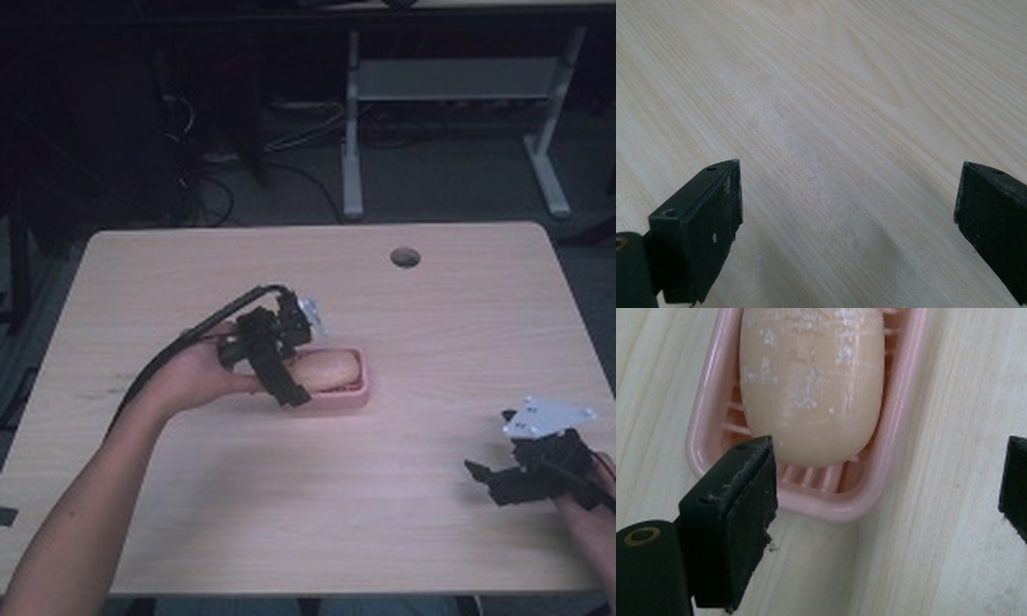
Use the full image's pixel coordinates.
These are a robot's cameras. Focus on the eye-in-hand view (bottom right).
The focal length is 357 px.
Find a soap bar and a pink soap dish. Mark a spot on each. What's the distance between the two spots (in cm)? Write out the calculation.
Soap bar: pixel (810, 351), depth ~ 13.1 cm
Pink soap dish: pixel (896, 405), depth ~ 14.3 cm
Gap in the image plane ~ 3.8 cm
Depth gap = 14.3 - 13.1 = 1.2 cm
Straight-line distance = sqrt(gap in the image plane**2 + depth gap**2) = sqrt(3.8**2 + 1.2**2) = 4.0 cm
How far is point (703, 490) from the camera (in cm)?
7.0
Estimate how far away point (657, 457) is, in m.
0.179
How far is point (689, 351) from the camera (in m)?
0.180
